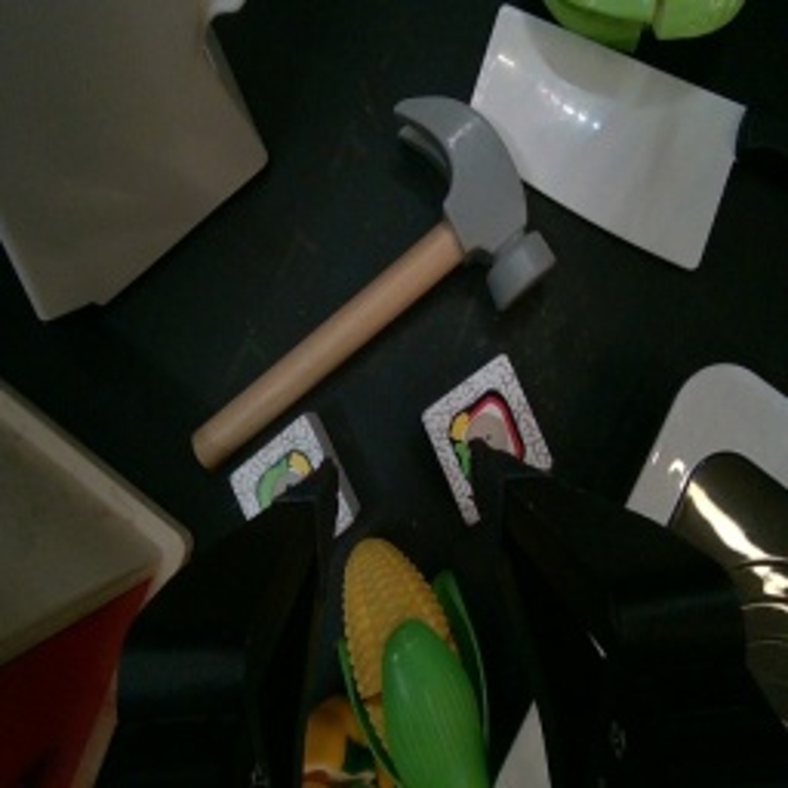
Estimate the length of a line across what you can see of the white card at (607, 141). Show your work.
Physical size ≈ 10.4 cm
Opposite edges: (477, 86), (721, 190)
Apparent size = √((721 - 477)² + (190 - 86)²) = 265 px
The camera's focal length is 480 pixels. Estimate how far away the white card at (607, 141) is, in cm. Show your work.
Distance from the camera = focal length × physical size / apparent size = 480 × 10.4 / 265 = 18.8 cm
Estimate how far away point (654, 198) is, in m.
0.196
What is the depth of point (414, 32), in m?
0.209
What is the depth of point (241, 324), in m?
0.219
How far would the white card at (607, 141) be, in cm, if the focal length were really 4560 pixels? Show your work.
Distance from the camera = focal length × physical size / apparent size = 4560 × 10.4 / 265 = 179.0 cm
